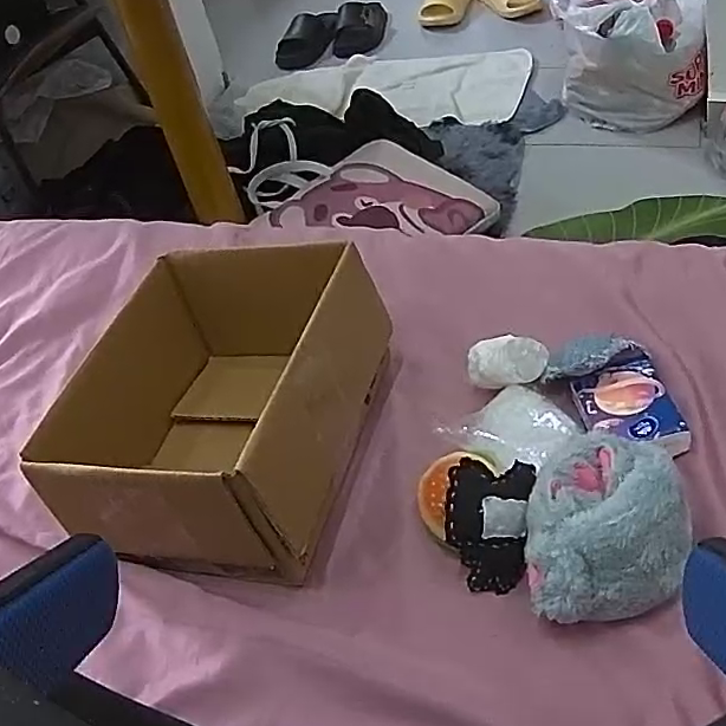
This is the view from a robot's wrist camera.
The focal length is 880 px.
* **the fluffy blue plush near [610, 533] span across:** 8 centimetres
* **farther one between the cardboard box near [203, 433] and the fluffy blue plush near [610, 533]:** The cardboard box
